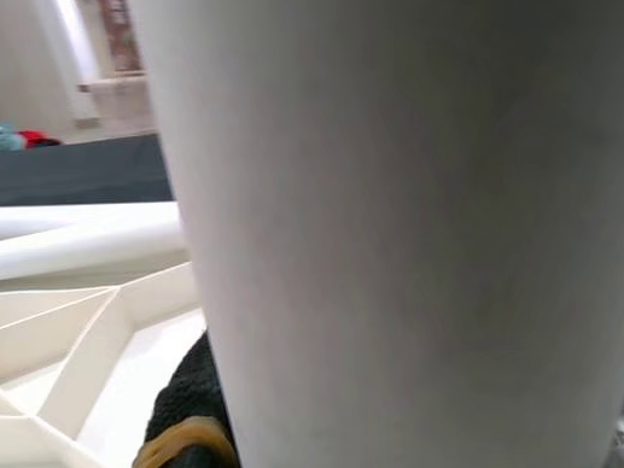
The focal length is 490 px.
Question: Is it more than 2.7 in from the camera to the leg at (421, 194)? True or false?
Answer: false

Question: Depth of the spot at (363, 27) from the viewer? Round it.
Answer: 4 cm

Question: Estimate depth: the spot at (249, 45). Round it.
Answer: 4 cm

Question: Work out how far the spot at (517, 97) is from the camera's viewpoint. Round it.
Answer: 4 cm

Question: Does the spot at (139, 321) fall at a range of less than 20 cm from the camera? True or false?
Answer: false

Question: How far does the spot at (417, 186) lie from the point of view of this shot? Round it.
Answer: 4 cm

